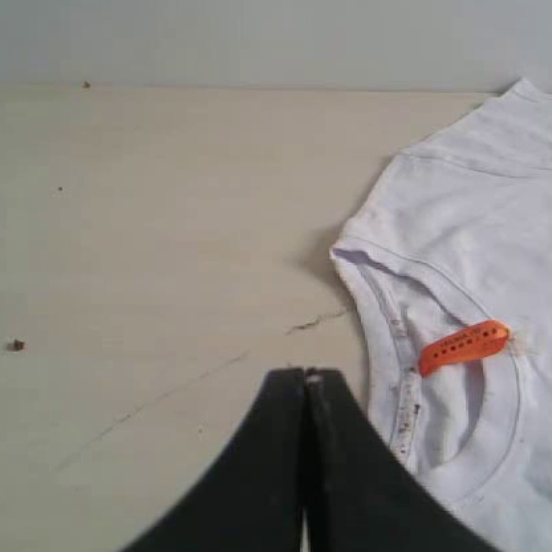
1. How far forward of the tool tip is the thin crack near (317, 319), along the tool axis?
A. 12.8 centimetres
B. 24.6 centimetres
B
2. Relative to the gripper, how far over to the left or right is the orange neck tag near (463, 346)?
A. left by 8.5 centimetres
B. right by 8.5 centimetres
B
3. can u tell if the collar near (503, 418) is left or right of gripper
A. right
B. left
A
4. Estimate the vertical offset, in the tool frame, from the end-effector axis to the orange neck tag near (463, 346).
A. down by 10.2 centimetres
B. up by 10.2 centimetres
A
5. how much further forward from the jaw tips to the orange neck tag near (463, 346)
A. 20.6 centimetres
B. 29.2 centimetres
A
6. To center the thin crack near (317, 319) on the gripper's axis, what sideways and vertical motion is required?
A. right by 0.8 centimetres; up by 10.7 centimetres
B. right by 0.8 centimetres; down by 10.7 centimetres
B
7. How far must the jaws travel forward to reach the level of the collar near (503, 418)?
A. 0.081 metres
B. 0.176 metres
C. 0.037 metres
B
